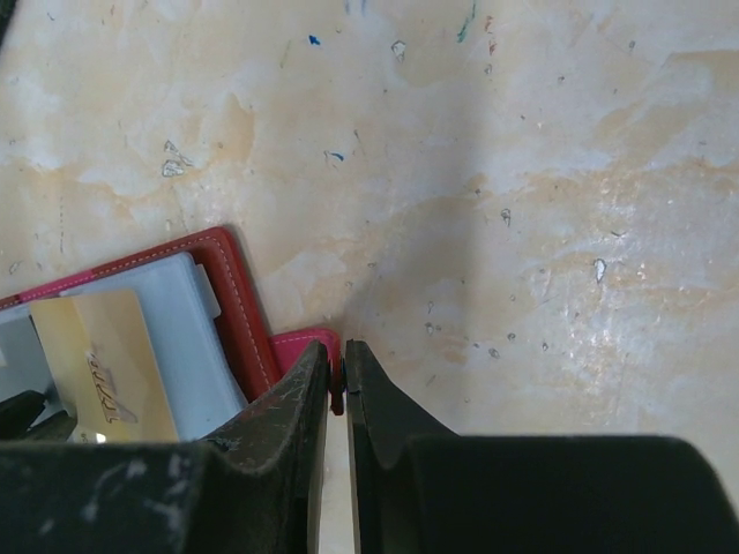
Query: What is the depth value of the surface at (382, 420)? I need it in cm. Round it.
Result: I'd say 9 cm.
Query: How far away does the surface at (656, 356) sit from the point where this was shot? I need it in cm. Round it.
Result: The camera is 15 cm from the surface at (656, 356).
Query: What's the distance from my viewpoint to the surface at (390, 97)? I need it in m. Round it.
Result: Maybe 0.15 m.
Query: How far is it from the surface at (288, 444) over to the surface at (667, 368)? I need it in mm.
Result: About 122 mm.
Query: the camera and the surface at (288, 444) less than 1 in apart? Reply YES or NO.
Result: NO.
